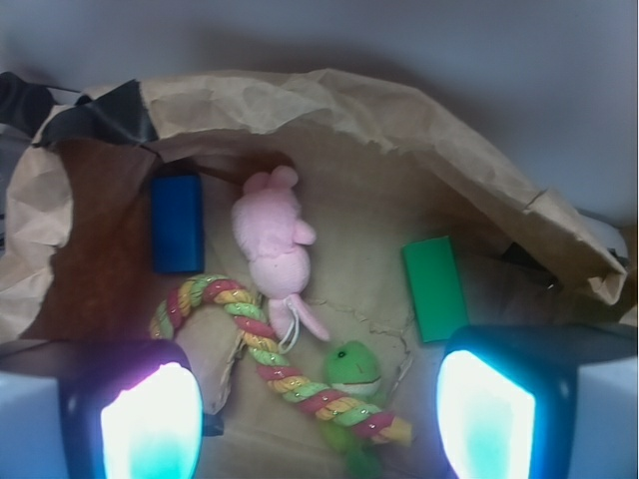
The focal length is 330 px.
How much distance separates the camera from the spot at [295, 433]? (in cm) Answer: about 20.5 centimeters
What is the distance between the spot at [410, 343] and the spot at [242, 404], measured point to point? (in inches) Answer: about 4.5 inches
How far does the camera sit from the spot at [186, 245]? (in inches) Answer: about 8.1 inches
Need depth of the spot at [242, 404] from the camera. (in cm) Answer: about 20.9 centimeters
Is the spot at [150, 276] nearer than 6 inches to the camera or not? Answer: no
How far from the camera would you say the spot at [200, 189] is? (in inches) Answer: about 8.6 inches
